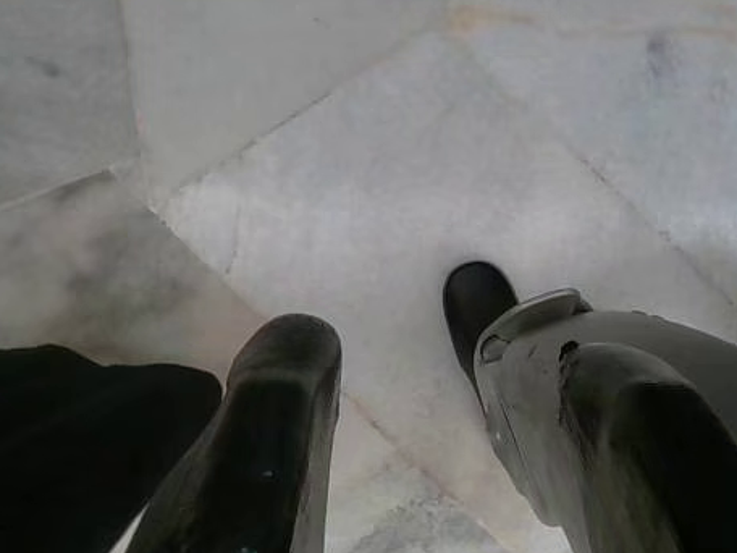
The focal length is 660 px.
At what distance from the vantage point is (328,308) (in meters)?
0.657

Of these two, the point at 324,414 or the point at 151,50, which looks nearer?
the point at 324,414

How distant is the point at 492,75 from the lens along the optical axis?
627 mm

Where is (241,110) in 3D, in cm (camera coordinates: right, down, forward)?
(-12.3, -16.2, 65.2)

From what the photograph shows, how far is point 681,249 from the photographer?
61.6 cm

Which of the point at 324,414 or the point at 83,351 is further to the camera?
the point at 83,351

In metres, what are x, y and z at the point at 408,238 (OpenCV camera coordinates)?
(0.040, -0.037, 0.645)

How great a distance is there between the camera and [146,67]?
0.663 metres

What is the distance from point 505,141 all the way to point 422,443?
307mm

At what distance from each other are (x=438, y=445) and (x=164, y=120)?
1.387 ft

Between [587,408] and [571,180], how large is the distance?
573 mm

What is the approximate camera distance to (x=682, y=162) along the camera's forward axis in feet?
2.006

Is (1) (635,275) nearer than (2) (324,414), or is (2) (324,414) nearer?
(2) (324,414)

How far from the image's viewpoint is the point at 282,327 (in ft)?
0.308

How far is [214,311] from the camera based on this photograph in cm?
66.6

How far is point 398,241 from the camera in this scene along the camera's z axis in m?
0.646

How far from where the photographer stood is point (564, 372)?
103 mm

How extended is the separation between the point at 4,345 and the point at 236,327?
0.835ft

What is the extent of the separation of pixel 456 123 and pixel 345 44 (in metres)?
0.132

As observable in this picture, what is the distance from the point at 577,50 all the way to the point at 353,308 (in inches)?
12.83

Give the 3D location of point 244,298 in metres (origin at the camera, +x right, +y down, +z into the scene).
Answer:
(-0.122, 0.022, 0.664)
